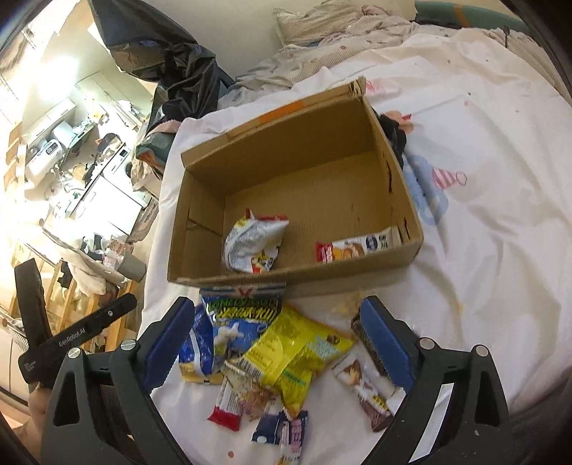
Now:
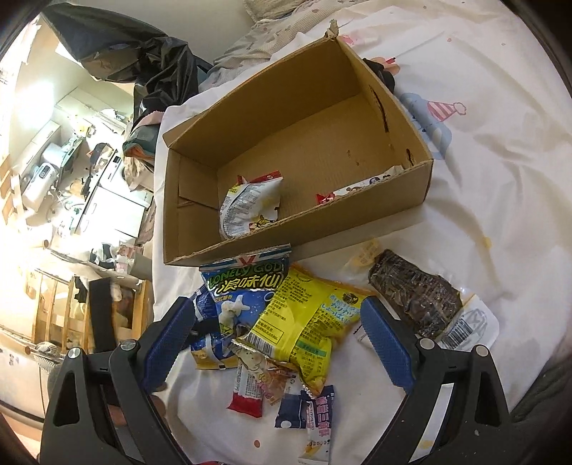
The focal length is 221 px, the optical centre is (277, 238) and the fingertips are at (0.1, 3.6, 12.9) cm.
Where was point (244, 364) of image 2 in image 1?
[229, 383]
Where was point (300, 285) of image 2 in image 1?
[291, 323]
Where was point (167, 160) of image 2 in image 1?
[182, 180]
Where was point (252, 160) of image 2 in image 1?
[261, 195]
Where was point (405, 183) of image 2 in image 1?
[396, 254]
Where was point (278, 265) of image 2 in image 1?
[273, 301]
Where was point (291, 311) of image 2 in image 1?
[281, 344]
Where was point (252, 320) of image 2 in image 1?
[244, 347]
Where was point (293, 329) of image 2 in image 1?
[281, 359]
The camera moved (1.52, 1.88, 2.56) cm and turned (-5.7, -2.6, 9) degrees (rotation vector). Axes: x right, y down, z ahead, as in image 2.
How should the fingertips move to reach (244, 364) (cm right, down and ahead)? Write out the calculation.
Match in image 1: (229, 383)
Lens distortion: noticeable, but triangulation still works here
Without the rotation = (229, 383) rotated by (5.7, 2.6, -9) degrees = (262, 357)
Shift in x = 262 - 244 = 18 px
Pixels from centre = 262 - 277 = -15 px
Depth = (focal length * move right - pixels from centre * move ahead) / shift = (221 * 1.52 - (-15) * 2.56) / 18 = (335.92 - (-38.4)) / 18 = 374.32 / 18 = 20.8 cm
Right of the camera ≈ -3.5 cm
Down from the camera ≈ 13.6 cm
Offset = (right, down, depth) - fingertips = (-3.5, 13.6, 20.8) - (0.1, 3.6, 12.9) = (-3.6, 10.0, 7.9) cm
Between the fingers? no
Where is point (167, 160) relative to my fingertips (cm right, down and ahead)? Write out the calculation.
Match in image 1: (182, 180)
Lens distortion: too large to triangulate
Estimated depth ≈ 28.0 cm
Right of the camera ≈ -16.0 cm
Down from the camera ≈ -11.3 cm
Offset = (right, down, depth) - fingertips = (-16.0, -11.3, 28.0) - (0.1, 3.6, 12.9) = (-16.1, -14.9, 15.1) cm
Between the fingers? no
